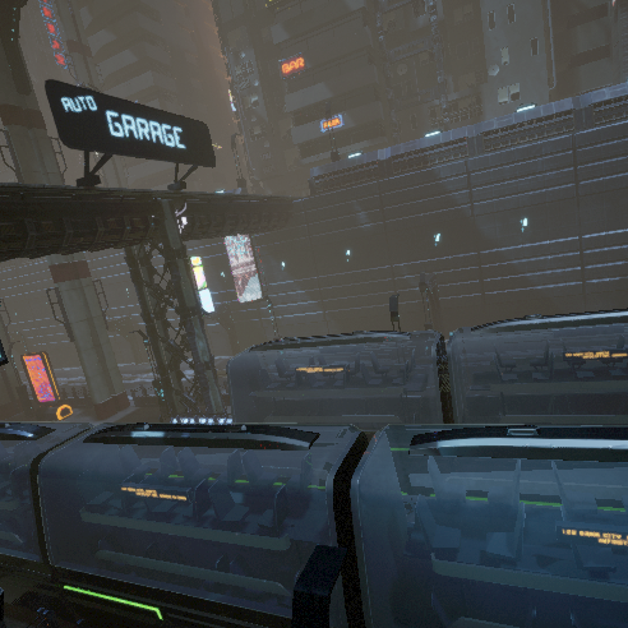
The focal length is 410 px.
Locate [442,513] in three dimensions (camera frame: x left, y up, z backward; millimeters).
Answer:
(-2474, -3834, -7671)

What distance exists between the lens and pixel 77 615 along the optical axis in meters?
11.1

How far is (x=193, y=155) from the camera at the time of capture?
18.5 m

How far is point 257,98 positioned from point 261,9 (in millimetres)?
8546

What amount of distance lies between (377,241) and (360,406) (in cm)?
1639

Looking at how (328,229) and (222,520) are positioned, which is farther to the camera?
(328,229)

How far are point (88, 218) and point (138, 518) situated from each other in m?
12.0

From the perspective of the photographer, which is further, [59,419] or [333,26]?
[333,26]

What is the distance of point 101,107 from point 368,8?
104ft

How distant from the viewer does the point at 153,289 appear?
21.5 m

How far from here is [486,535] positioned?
21.2 feet

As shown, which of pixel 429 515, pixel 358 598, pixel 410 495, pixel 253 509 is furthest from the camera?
pixel 410 495

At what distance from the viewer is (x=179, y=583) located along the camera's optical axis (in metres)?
9.45

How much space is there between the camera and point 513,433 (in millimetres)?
6274

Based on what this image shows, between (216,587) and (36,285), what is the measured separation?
47632 millimetres

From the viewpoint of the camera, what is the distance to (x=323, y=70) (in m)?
38.0

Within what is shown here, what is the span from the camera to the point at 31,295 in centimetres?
4703

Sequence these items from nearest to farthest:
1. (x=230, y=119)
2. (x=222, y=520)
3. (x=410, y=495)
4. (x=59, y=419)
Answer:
(x=222, y=520), (x=410, y=495), (x=59, y=419), (x=230, y=119)

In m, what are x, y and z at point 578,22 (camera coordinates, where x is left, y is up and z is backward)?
(-21.99, 24.12, -33.16)

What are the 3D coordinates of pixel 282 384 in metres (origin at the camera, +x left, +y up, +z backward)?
(1.23, -2.90, -16.69)

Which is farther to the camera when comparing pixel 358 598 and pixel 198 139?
pixel 198 139

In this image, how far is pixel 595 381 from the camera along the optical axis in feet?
35.0

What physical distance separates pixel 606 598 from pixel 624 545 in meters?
0.92
